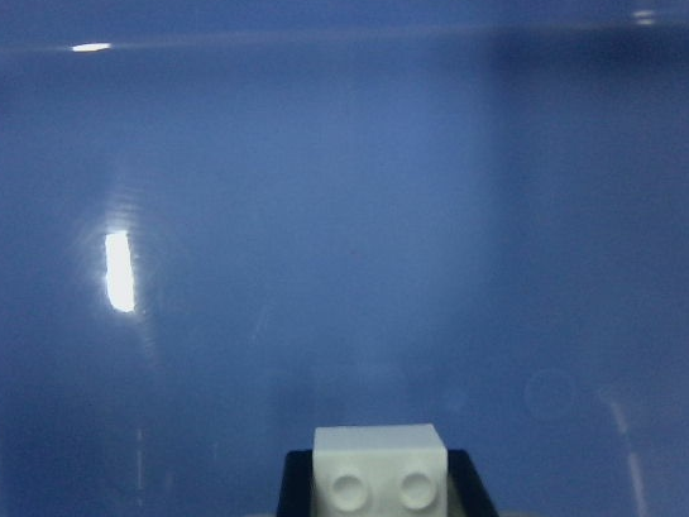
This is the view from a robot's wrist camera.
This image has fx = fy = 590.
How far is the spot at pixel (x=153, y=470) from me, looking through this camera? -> 17.6 centimeters
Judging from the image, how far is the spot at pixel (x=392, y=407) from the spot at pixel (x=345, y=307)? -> 3.4 centimeters
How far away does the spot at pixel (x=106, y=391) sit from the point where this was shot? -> 17.3 centimeters
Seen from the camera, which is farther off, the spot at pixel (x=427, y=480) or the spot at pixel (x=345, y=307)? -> the spot at pixel (x=345, y=307)
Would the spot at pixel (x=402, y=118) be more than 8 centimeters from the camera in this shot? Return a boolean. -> true
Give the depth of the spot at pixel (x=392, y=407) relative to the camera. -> 17.8 centimeters
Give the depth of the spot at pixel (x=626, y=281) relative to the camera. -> 17.9 centimeters
